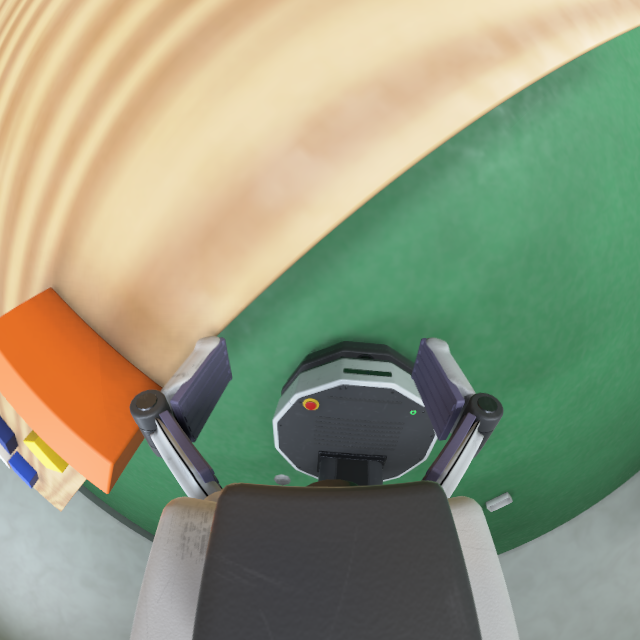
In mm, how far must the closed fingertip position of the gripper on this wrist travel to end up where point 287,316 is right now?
841

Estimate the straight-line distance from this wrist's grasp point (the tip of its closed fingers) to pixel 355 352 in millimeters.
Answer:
756

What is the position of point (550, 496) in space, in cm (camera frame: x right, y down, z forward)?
(195.0, 149.3, 148.6)

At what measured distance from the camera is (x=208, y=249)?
0.107 meters

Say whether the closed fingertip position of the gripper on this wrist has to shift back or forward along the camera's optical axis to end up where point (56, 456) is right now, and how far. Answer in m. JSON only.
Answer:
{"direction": "forward", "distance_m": 0.098}

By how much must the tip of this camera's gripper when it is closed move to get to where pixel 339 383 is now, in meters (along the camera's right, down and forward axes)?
(0.054, 0.156, 0.623)

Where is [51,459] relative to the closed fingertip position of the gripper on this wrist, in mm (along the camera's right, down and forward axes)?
(-362, 170, 88)

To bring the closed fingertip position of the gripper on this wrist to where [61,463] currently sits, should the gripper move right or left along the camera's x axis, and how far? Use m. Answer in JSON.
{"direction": "left", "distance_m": 0.355}

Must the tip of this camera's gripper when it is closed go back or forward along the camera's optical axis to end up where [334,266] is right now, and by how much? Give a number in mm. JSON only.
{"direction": "forward", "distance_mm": 736}

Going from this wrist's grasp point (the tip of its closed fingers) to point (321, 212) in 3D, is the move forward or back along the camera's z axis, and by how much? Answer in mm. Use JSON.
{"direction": "back", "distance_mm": 38}

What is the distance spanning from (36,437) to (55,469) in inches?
2.22

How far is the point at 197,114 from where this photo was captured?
0.082m

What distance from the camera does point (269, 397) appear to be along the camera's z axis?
1151mm

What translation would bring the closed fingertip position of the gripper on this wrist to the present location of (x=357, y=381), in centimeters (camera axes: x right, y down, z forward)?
(10.2, 14.9, 61.5)

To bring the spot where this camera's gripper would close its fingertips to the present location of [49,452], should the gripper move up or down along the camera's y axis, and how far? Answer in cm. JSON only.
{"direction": "down", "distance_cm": 16.1}

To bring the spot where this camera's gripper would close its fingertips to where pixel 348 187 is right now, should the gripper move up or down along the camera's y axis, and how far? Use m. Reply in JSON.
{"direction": "up", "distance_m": 0.064}

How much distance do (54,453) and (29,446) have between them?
71 millimetres

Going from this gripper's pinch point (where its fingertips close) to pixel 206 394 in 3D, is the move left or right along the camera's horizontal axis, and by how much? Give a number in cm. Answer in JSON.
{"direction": "left", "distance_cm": 4.7}

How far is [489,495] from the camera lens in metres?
1.432

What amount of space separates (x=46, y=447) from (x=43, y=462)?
2.88 inches
